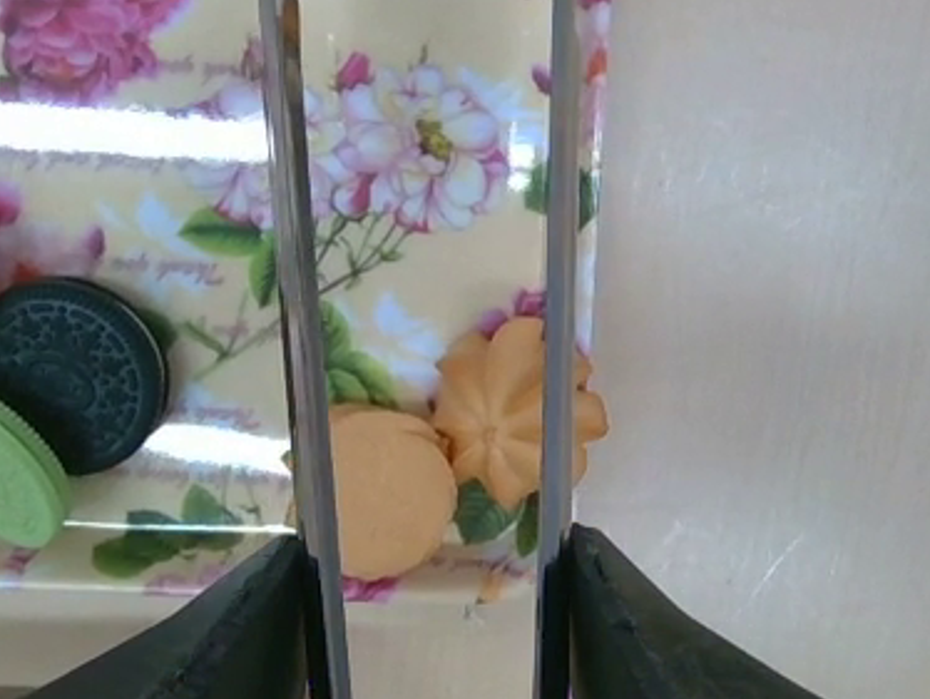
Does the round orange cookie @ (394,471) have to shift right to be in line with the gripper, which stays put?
yes
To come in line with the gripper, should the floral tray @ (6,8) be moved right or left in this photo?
right
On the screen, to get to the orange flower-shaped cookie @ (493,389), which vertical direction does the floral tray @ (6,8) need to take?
down
